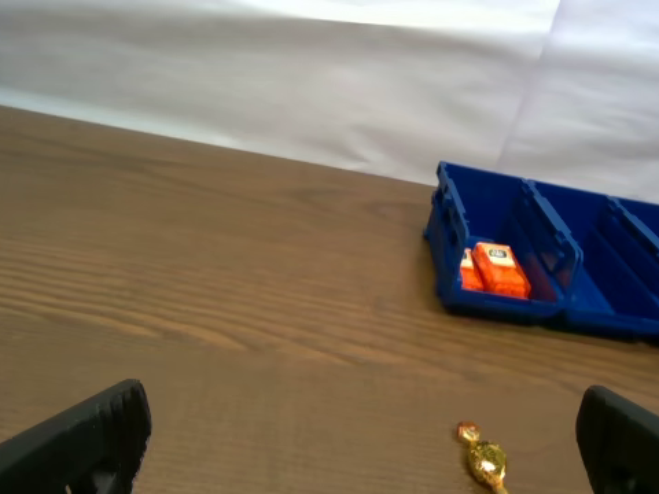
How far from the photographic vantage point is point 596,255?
1.496 feet

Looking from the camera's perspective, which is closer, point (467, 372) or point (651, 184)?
point (467, 372)

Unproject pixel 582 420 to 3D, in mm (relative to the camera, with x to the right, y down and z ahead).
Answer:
(53, 36, 89)

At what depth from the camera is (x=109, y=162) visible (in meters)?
0.51

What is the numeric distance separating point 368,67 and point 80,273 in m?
0.37

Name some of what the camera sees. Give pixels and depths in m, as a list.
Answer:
- tray (606, 261): 0.439 m
- orange candies (494, 269): 0.397 m
- gold candy (482, 457): 0.259 m

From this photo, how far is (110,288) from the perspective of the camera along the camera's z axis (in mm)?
341

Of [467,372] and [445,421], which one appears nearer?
[445,421]

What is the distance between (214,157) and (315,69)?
0.535 feet

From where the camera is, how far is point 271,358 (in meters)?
0.31

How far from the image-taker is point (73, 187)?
45.1 cm

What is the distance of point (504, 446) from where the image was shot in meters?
0.28

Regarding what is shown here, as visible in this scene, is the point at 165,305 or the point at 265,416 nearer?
the point at 265,416

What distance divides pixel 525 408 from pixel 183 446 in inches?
8.93

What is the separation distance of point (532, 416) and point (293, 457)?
0.17m

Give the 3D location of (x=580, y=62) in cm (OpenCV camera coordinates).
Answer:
(29.3, -21.6, 50.1)

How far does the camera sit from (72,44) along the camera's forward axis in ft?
1.76

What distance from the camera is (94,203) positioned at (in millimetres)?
432
